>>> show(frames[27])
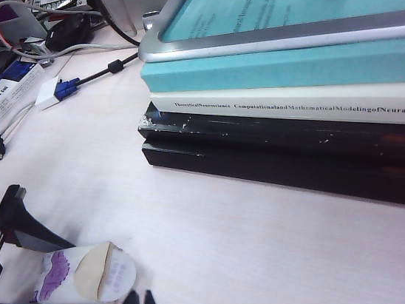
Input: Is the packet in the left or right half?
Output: left
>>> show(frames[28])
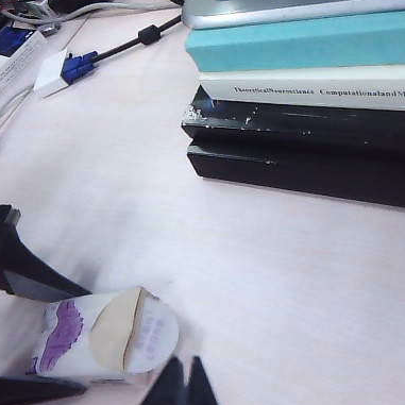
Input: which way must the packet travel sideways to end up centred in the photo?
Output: right
